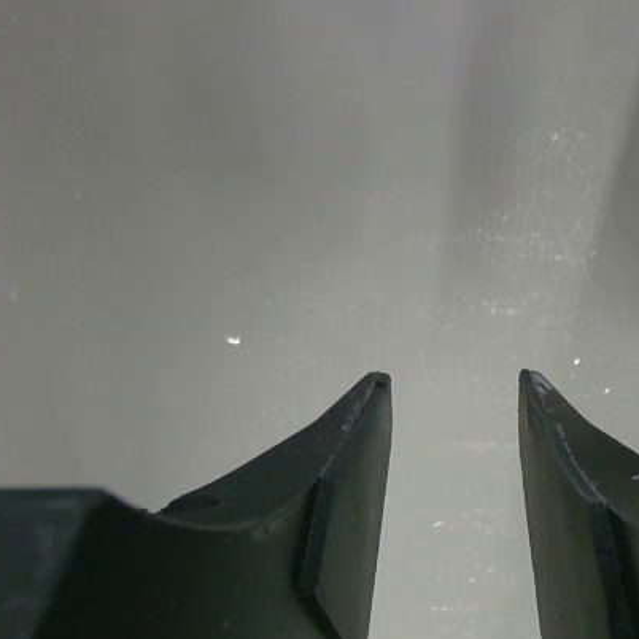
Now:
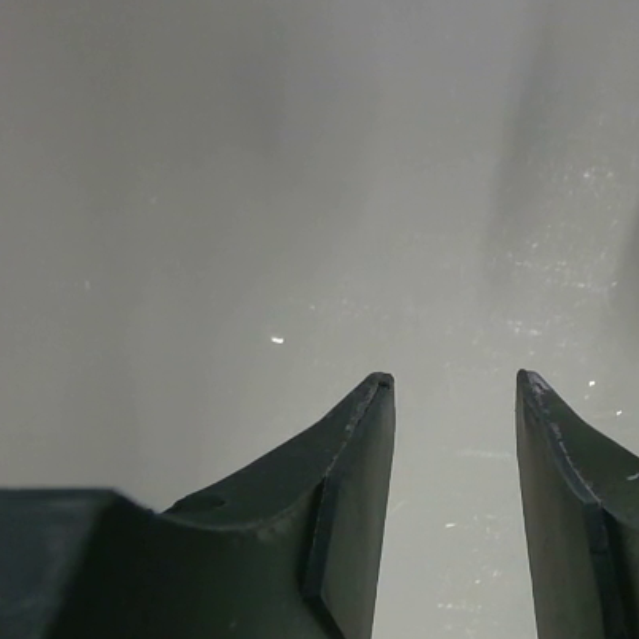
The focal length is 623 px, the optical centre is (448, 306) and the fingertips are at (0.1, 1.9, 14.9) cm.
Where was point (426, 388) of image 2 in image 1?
[405, 380]
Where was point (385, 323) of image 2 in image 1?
[350, 313]
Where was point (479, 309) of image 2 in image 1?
[450, 291]
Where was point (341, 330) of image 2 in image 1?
[303, 325]
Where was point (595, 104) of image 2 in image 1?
[559, 59]
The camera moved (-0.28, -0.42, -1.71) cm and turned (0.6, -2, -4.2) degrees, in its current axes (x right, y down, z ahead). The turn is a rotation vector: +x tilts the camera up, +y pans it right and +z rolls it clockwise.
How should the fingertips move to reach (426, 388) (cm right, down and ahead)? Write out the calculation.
Match in image 1: (405, 380)
Lens distortion: small
With the camera's turn undone = (405, 380) rotated by (-0.6, 2, 4.2) degrees = (421, 384)
Shift in x = 421 - 426 = -5 px, too small to triangulate
Depth ≈ 25.5 cm
Right of the camera = (x - centre x) × depth / focal length = (426 - 448) × 25.5 / 623 = -0.9 cm
Down from the camera = (y - centre y) × depth / focal length = (388 - 306) × 25.5 / 623 = 3.4 cm
Offset = (right, down, depth) - fingertips = (-0.9, 3.4, 25.5) - (0.1, 1.9, 14.9) = (-1.0, 1.5, 10.6) cm
Would the fingertips close on that exact spot? no
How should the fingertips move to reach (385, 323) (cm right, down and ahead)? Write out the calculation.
Match in image 1: (350, 313)
Lens distortion: small
With the camera's turn undone = (350, 313) rotated by (-0.6, 2, 4.2) degrees = (372, 313)
Shift in x = 372 - 385 = -13 px
Pixels from centre = 372 - 448 = -76 px
Depth = (focal length × move right - pixels from centre × move ahead) / shift = (623 × (-0.28) - (-76) × (-1.71)) / (-13) = (-174.44 - 129.96) / (-13) = -304.4 / (-13) = 23.4 cm
Right of the camera = (x - centre x) × depth / focal length = (385 - 448) × 23.4 / 623 = -2.4 cm
Down from the camera = (y - centre y) × depth / focal length = (323 - 306) × 23.4 / 623 = 0.6 cm
Offset = (right, down, depth) - fingertips = (-2.4, 0.6, 23.4) - (0.1, 1.9, 14.9) = (-2.5, -1.3, 8.5) cm
Would the fingertips close on that exact spot? no
